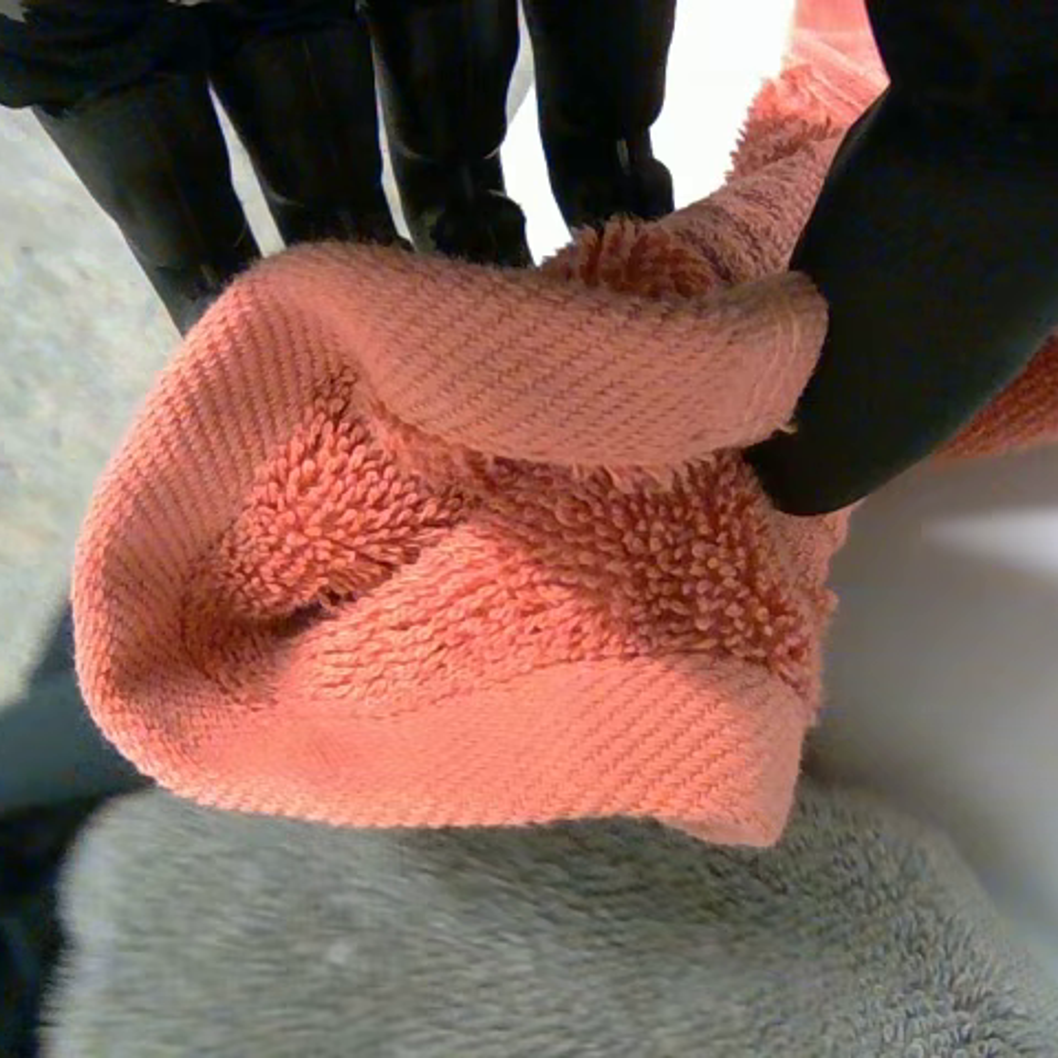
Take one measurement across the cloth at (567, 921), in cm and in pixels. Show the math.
Physical span: about 16.8 cm
Edges: (67, 921), (999, 921)
Span in pixels = 999 - 67 = 932 px
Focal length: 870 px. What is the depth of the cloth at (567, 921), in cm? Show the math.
Distance = focal length * physical span / span in pixels = 870 * 16.8 / 932 = 15.7 cm
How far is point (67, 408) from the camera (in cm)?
51.4
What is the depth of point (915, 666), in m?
0.169
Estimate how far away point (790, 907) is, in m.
0.131
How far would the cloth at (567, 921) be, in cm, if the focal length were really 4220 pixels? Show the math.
Distance = focal length * physical span / span in pixels = 4220 * 16.8 / 932 = 76.1 cm
